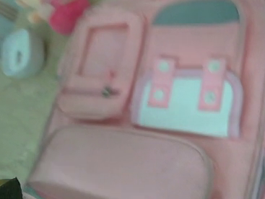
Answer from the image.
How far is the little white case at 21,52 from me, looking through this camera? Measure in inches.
~23.0 inches
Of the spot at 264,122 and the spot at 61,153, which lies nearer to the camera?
The spot at 264,122
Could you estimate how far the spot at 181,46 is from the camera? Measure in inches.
~12.5 inches
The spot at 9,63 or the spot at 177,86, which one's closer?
The spot at 177,86
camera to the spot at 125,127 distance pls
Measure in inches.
~12.8 inches
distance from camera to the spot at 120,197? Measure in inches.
~11.0 inches
